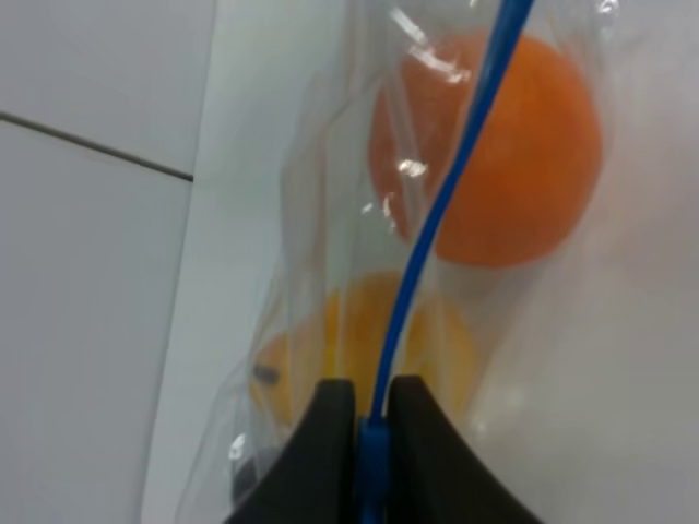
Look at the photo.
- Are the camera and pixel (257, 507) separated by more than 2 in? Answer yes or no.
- yes
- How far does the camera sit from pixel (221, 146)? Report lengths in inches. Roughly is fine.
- 17 in
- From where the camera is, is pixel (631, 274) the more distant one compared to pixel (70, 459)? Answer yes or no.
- no
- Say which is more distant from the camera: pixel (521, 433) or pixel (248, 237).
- pixel (248, 237)
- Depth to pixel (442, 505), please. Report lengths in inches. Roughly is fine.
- 3 in
